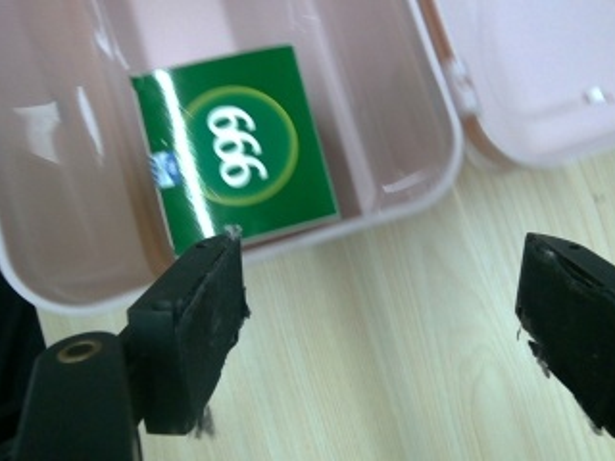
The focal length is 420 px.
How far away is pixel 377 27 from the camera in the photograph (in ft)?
0.89

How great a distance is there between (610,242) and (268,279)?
23.4cm

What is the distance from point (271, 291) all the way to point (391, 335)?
0.266ft

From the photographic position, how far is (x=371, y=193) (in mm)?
268

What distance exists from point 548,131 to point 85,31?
1.016 feet

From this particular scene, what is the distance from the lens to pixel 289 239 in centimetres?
18.5

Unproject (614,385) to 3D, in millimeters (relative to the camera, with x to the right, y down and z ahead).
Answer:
(51, 26, 65)

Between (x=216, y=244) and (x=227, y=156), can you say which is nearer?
(x=216, y=244)

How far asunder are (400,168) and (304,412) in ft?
0.55

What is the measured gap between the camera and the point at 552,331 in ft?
0.26

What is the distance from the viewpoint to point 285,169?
188mm

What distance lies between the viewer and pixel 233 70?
0.19 meters

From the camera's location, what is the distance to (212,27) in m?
0.27

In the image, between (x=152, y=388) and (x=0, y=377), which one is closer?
(x=152, y=388)

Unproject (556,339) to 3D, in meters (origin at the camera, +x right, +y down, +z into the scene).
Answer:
(0.050, 0.022, 0.079)

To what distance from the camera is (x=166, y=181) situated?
7.44 inches

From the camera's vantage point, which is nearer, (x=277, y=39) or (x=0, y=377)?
(x=277, y=39)

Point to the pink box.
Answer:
(398,206)
